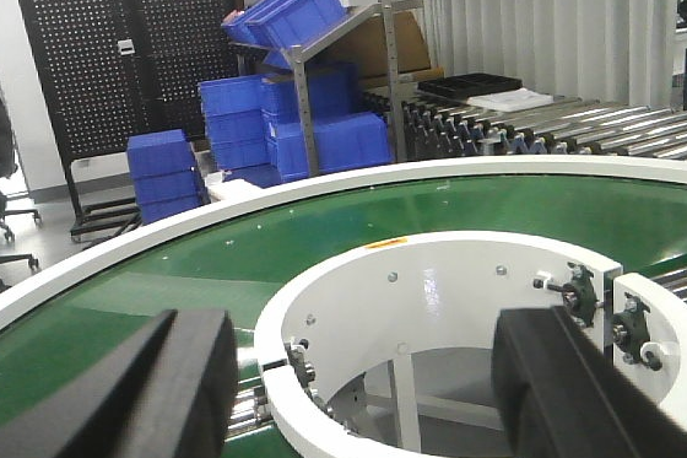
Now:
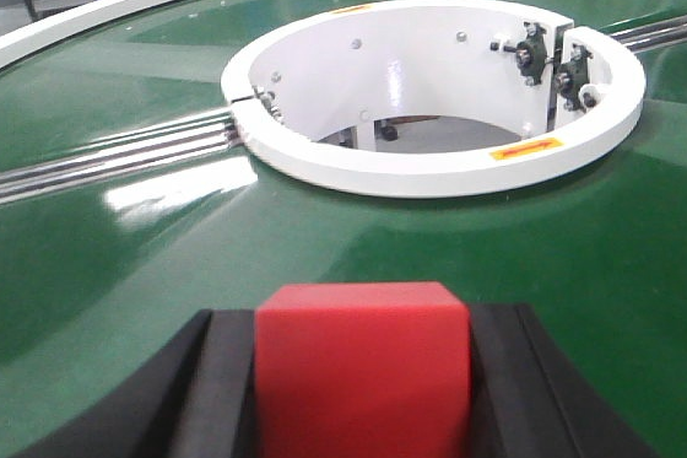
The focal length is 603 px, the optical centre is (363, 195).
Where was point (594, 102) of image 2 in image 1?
[660, 365]
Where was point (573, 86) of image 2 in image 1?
[632, 340]
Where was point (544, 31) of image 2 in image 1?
[590, 274]
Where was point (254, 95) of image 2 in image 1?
[287, 358]
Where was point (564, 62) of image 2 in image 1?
[618, 311]
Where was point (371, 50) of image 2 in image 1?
[407, 283]
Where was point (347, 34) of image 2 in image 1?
[383, 268]
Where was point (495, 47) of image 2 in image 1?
[538, 284]
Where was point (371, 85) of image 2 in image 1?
[408, 317]
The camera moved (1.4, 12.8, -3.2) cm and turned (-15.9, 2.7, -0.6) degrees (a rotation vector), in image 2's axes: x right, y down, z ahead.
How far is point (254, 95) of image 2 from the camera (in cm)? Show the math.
Same point in image 1: (287, 358)
Lens distortion: small
Corrected for the turn = (287, 358) rotated by (15.9, -2.7, 0.6) degrees = (260, 186)
Disparity in y = 186 - 95 = 91 px
Pixels from centre = 186 - 195 = -9 px
Depth = (focal length · move down - pixels from centre · move ahead) / disparity = (603 · 12.8 - (-9) · (-3.2)) / 91 = (7718.4 - 28.8) / 91 = 7689.6 / 91 = 84.5 cm
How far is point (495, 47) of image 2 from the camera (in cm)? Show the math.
Same point in image 1: (538, 284)
Lens distortion: small
Corrected for the turn = (538, 284) rotated by (15.9, -2.7, 0.6) degrees = (507, 117)
Disparity in y = 117 - 47 = 70 px
Pixels from centre = 117 - 195 = -78 px
Depth = (focal length · move down - pixels from centre · move ahead) / disparity = (603 · 12.8 - (-78) · (-3.2)) / 70 = (7718.4 - 249.6) / 70 = 7468.8 / 70 = 106.7 cm
